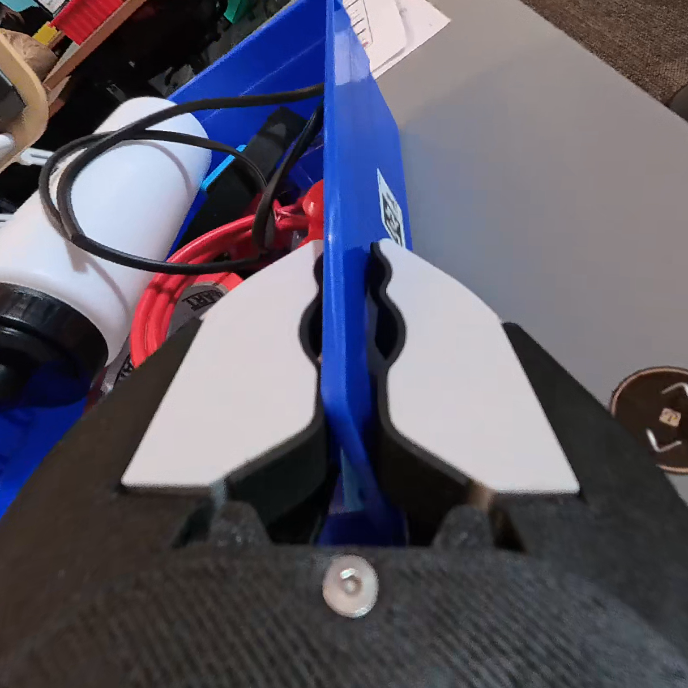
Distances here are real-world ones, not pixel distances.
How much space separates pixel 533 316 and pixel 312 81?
0.209 m

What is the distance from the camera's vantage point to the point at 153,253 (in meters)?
0.226

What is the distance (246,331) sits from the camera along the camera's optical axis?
0.307 feet

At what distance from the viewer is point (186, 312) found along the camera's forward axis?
0.240 meters

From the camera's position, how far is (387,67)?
13.73 inches

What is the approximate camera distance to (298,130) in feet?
0.868

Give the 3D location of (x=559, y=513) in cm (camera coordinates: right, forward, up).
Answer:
(2.9, 6.6, -2.2)

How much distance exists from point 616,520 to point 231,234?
214mm

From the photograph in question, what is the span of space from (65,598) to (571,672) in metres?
0.055

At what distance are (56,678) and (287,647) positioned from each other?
22 millimetres

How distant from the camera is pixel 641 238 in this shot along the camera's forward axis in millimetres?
179

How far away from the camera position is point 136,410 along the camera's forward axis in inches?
3.10

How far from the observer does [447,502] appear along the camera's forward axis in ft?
0.240

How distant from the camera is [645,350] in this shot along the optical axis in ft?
0.539

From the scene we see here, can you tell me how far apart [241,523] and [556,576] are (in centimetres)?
3.8

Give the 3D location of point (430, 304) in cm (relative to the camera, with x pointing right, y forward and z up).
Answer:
(1.9, 10.1, 1.0)

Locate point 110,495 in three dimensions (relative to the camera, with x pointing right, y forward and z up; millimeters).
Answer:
(-32, 68, -20)
